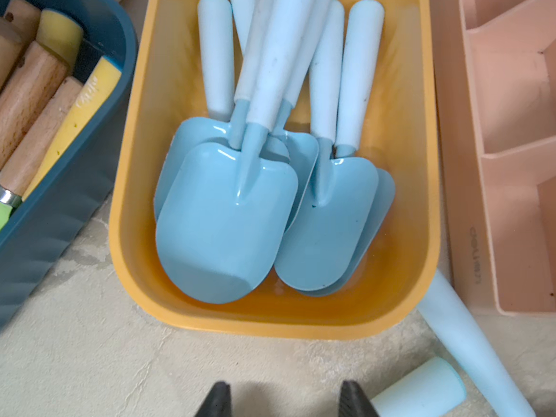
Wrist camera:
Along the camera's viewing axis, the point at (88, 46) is 0.26 m out.
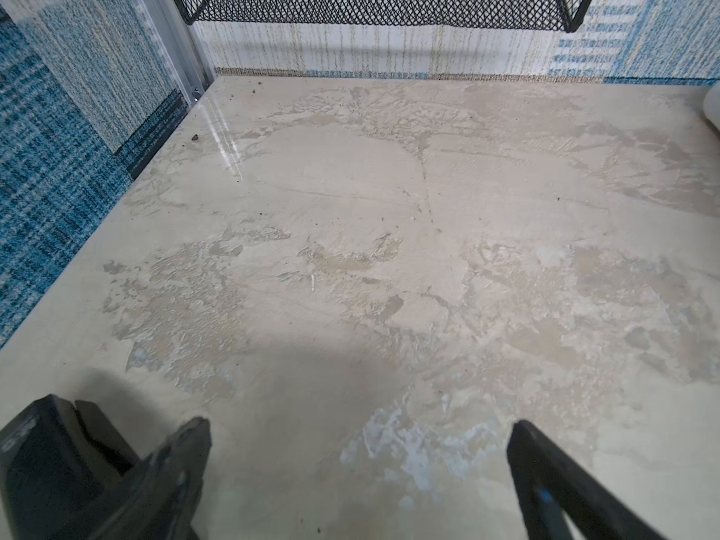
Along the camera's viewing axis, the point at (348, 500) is 0.14 m out.
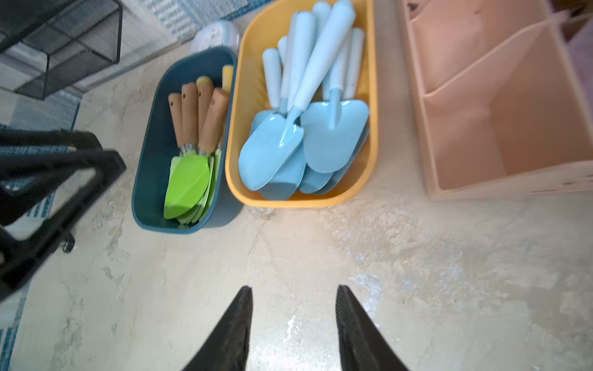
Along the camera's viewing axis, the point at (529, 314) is 0.17 m out.
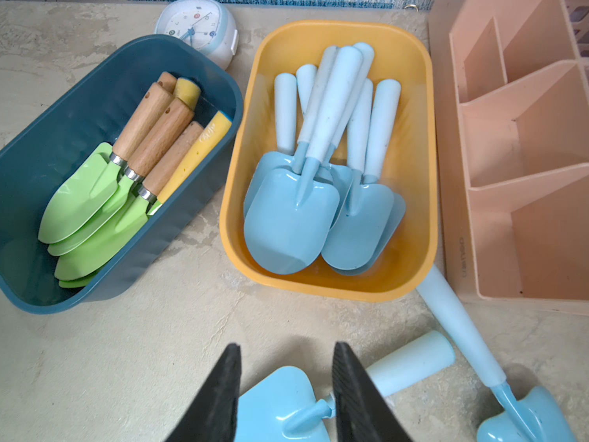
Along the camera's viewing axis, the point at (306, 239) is 0.23 m out.
